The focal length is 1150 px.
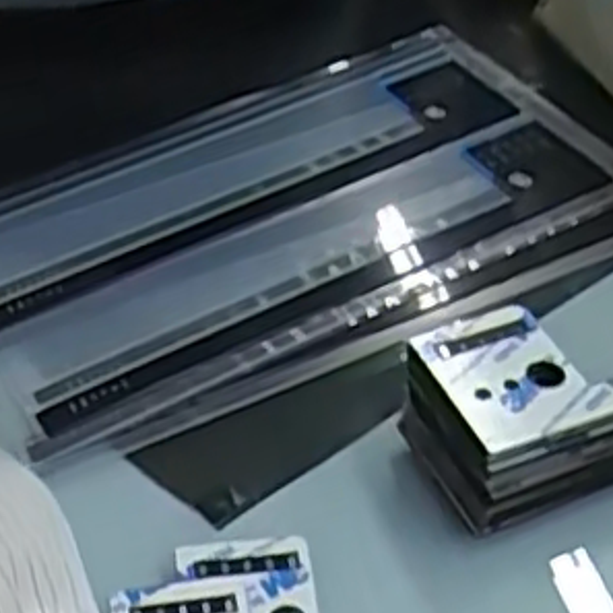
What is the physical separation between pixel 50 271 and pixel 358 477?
12.9 cm

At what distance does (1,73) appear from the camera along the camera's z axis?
1.669 ft

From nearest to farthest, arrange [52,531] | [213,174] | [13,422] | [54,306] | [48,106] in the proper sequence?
[52,531], [13,422], [54,306], [213,174], [48,106]

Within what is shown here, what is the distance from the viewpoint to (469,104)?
453mm

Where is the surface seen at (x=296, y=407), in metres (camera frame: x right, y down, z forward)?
(-0.003, 0.031, 0.353)

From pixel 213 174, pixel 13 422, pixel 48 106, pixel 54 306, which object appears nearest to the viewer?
pixel 13 422

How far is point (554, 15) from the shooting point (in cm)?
48.6

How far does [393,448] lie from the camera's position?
344mm

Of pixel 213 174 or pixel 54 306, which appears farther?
pixel 213 174

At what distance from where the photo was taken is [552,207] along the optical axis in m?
0.407

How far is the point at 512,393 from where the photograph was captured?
0.312m

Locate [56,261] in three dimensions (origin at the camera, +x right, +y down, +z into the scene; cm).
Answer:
(-8.6, -1.6, 39.0)

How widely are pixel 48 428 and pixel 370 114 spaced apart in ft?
0.609

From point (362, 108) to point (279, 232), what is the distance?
8.1 centimetres

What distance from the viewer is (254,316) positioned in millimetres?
371

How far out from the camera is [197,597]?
0.988 ft

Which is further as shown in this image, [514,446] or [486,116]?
[486,116]

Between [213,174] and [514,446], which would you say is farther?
[213,174]

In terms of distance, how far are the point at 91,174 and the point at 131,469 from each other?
0.447ft

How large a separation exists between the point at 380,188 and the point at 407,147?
0.027 m

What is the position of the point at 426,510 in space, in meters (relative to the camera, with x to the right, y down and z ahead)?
(0.034, 0.059, 0.332)

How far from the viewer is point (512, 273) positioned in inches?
15.26
